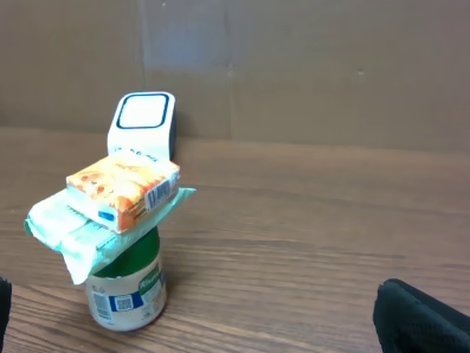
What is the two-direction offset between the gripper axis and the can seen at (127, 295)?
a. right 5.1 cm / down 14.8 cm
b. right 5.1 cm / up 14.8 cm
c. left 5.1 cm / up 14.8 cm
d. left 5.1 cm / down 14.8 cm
d.
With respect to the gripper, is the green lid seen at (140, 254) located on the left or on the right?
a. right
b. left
b.
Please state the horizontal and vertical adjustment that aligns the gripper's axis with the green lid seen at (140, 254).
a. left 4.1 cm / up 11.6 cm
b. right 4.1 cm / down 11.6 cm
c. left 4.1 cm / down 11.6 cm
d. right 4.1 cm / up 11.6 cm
c.
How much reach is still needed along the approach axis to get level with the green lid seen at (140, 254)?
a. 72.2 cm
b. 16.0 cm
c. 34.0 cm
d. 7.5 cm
b.
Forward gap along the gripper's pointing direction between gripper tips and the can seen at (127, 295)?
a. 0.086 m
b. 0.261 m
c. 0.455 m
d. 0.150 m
d.
